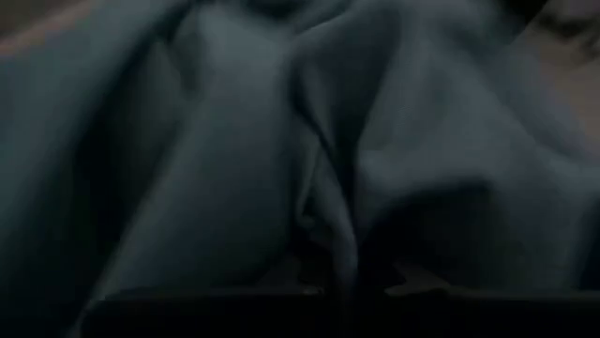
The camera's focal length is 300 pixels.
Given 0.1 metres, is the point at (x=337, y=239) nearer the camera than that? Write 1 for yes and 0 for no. 1
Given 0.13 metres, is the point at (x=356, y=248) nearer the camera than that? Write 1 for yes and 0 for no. 1
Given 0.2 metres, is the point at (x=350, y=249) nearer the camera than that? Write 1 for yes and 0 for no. 1
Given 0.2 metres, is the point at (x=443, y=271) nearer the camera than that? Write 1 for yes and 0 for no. 1
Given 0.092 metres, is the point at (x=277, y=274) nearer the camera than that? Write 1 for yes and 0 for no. 1
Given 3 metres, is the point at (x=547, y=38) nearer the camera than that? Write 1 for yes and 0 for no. 1
